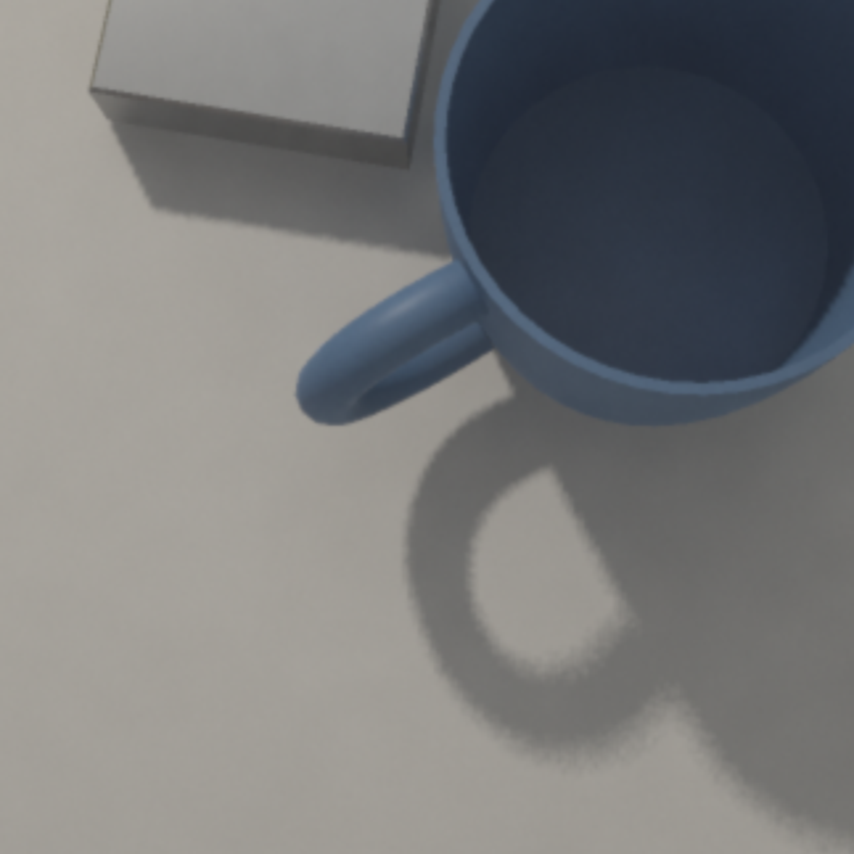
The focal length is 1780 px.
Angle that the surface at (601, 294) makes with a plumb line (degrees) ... 90°
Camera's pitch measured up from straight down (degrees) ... 7°
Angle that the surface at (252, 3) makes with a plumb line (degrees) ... 90°
